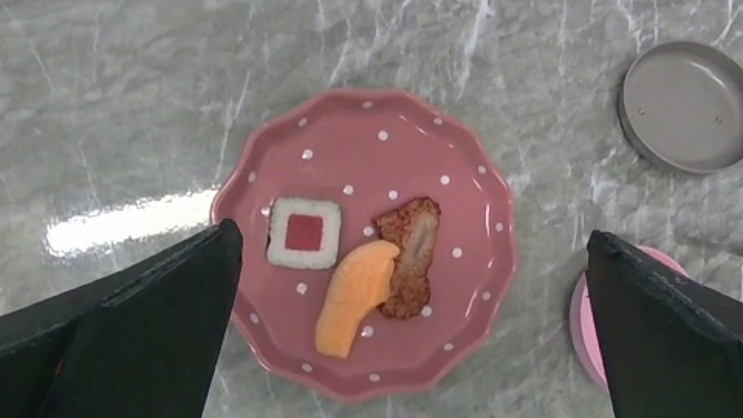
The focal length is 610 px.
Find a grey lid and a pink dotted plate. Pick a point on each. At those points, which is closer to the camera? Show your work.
Grey lid: at (691, 104), depth ~ 48.7 cm
Pink dotted plate: at (367, 150), depth ~ 40.3 cm
Depths: 40.3 < 48.7
Closer: pink dotted plate
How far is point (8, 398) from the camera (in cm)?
7.1
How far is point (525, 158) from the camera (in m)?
0.45
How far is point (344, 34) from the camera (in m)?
0.42
